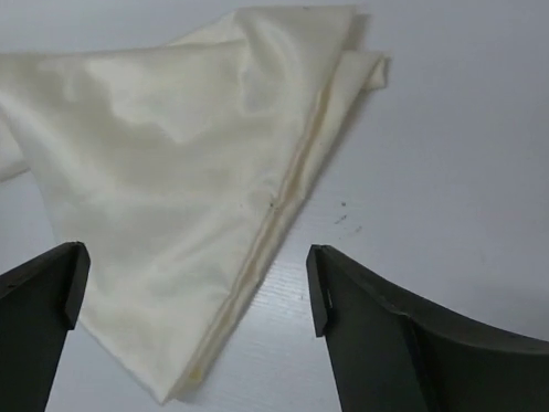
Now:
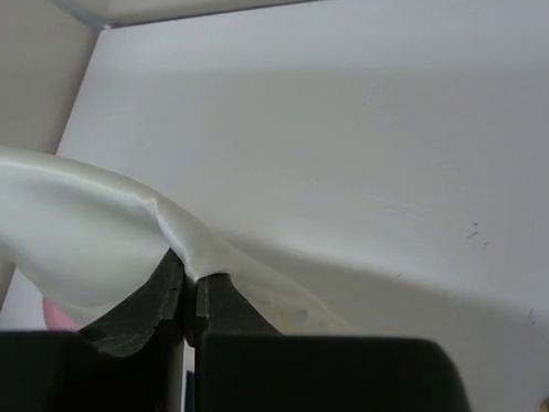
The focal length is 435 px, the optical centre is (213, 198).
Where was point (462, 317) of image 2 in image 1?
hidden
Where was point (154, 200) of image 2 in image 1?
moved
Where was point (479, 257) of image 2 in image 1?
[354, 246]
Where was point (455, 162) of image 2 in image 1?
[314, 122]
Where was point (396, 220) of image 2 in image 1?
[248, 207]
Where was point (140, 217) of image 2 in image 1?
moved
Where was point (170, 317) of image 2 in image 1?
on the gripper
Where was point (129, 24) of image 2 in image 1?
out of view
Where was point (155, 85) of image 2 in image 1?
out of view
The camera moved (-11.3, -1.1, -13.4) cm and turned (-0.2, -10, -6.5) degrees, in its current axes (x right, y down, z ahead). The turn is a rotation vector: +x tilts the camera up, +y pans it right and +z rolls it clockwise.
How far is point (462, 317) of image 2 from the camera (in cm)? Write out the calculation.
Match in image 1: hidden, so can't triangulate
Depth ≈ 41.5 cm
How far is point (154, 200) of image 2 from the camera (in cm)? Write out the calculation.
Match in image 1: it moved, so can't triangulate
Depth ≈ 15.5 cm
